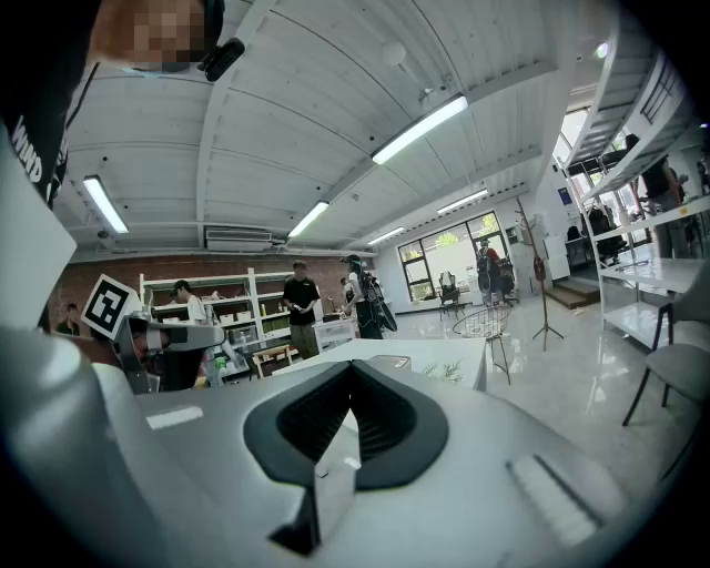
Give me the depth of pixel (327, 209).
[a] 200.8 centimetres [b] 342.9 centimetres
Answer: b
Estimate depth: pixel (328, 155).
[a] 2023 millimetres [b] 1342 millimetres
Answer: a
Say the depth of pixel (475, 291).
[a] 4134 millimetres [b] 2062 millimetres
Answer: a
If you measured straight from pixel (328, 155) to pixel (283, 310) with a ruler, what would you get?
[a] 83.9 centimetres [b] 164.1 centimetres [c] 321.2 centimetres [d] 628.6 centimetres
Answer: c
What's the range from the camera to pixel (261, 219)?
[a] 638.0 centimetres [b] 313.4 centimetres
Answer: b
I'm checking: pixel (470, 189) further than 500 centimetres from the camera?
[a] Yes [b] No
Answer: b
